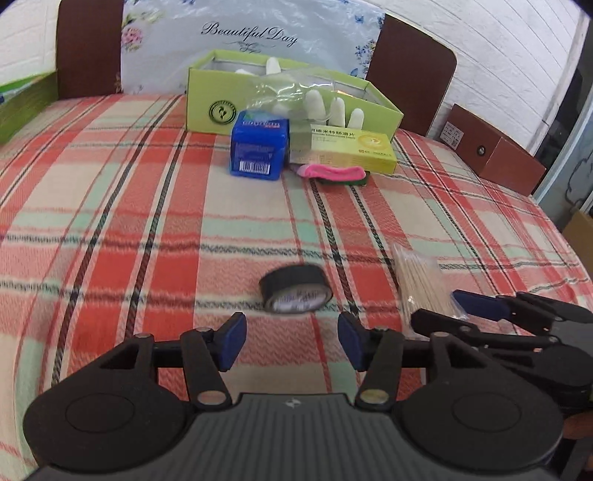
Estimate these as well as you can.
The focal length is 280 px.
**Question:** please estimate depth for pixel (473,209)
A rough figure will do.
**Answer:** 38 centimetres

**Question:** Which of these two is further from the camera: pixel (435,226), pixel (361,315)?
**Answer:** pixel (435,226)

**Question:** How far back from the lens is pixel (72,259)? A rough figure will do.
**Answer:** 16 centimetres

